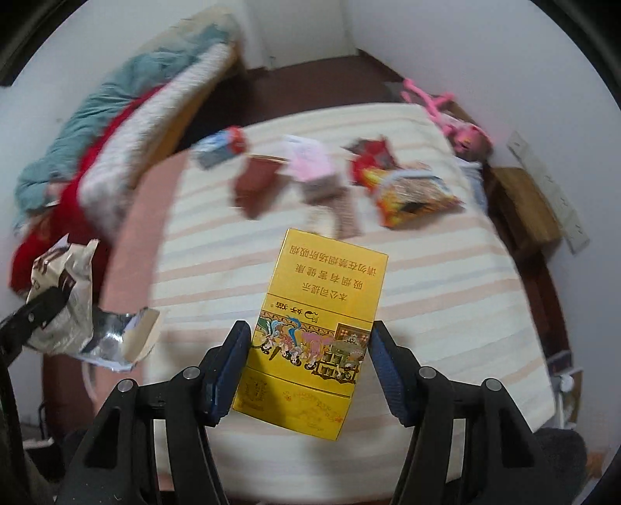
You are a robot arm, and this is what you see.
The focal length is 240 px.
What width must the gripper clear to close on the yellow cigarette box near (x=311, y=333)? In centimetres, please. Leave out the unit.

5.2

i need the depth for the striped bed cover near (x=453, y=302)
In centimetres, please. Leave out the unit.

21.6

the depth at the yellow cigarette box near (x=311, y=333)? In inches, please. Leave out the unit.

4.2

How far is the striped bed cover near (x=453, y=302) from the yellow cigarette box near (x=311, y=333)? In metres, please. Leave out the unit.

0.186

